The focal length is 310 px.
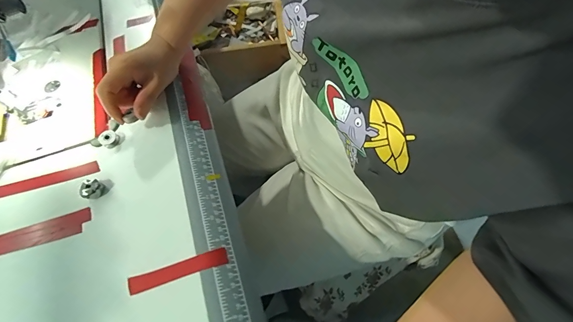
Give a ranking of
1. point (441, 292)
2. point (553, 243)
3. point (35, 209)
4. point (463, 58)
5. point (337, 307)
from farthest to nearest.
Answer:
point (337, 307)
point (35, 209)
point (441, 292)
point (553, 243)
point (463, 58)

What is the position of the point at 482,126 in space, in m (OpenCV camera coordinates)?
(0.120, -0.021, 0.193)

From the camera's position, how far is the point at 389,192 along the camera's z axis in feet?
0.952

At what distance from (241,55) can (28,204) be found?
548 millimetres

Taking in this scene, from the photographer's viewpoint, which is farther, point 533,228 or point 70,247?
point 70,247

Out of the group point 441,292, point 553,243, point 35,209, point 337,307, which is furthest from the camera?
point 337,307

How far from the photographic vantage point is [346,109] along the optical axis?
0.911 feet

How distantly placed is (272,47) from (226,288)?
0.638 meters

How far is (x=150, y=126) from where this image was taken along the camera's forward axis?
397 millimetres

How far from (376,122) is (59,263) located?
0.350 metres

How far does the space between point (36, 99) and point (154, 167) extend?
225 mm

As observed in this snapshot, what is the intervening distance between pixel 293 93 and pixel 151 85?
239 mm

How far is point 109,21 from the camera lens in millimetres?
506

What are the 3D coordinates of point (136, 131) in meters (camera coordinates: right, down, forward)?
(-0.192, -0.037, 0.400)

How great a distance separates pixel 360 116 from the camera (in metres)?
0.263

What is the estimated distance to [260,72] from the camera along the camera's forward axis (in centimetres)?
78.0

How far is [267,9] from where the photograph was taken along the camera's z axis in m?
0.936

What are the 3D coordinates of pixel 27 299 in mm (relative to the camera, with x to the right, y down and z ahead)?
(-262, 141, 317)

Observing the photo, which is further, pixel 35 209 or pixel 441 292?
pixel 35 209

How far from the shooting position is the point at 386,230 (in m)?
0.461

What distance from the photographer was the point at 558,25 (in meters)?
0.148

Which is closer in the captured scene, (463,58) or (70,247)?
(463,58)

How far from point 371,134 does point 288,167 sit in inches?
12.77
